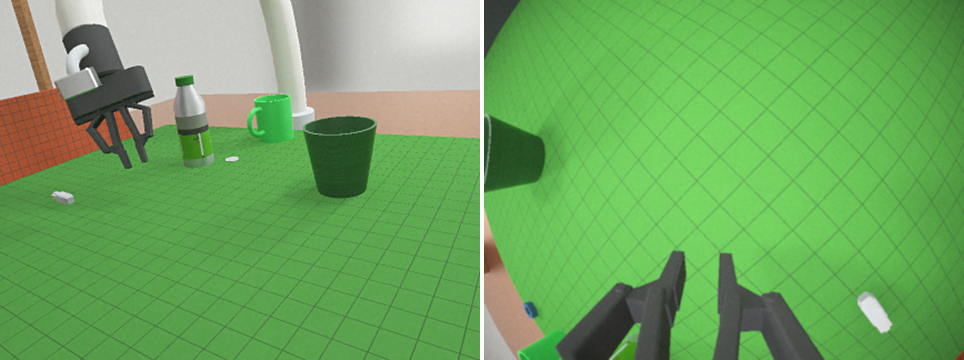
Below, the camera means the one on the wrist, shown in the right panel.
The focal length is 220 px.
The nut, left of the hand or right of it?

Left.

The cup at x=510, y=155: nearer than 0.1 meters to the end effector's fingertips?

No.

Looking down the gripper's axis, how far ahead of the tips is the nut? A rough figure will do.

0.05 meters.

